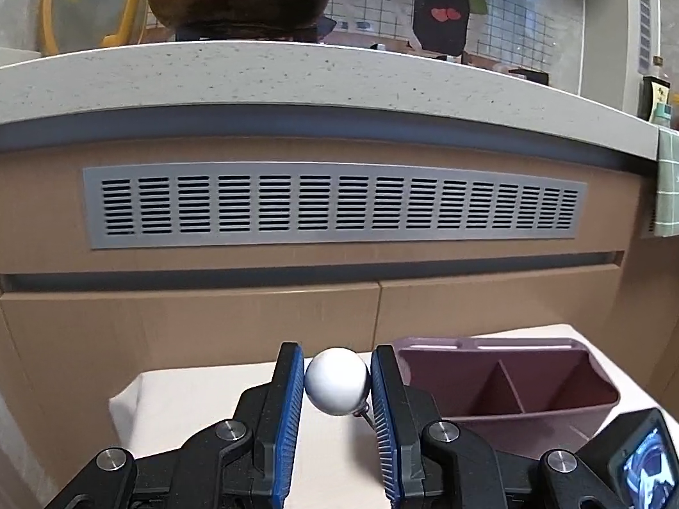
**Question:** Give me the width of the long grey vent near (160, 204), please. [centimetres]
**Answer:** The real width of the long grey vent near (160, 204) is roughly 7.7 centimetres.

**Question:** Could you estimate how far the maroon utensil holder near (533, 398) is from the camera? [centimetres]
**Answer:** Along the camera's viewing axis, the maroon utensil holder near (533, 398) is 32.2 centimetres out.

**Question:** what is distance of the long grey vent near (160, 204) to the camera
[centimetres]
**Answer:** Along the camera's viewing axis, the long grey vent near (160, 204) is 33.7 centimetres out.

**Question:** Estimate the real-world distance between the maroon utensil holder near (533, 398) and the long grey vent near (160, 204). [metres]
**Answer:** The actual distance between the maroon utensil holder near (533, 398) and the long grey vent near (160, 204) is close to 0.395 metres.

